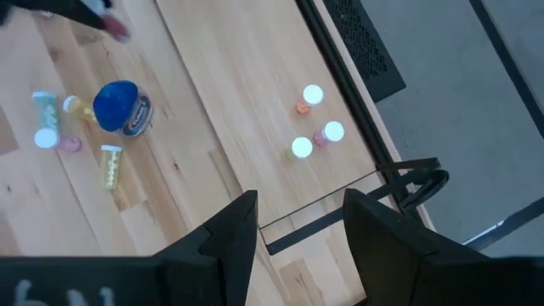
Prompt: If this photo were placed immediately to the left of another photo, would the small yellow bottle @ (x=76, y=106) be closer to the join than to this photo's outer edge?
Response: No.

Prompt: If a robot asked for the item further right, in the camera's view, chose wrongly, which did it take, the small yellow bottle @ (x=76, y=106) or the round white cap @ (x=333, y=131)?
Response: The small yellow bottle.

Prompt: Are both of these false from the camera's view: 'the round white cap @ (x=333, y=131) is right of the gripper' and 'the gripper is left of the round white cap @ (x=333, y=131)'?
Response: No.

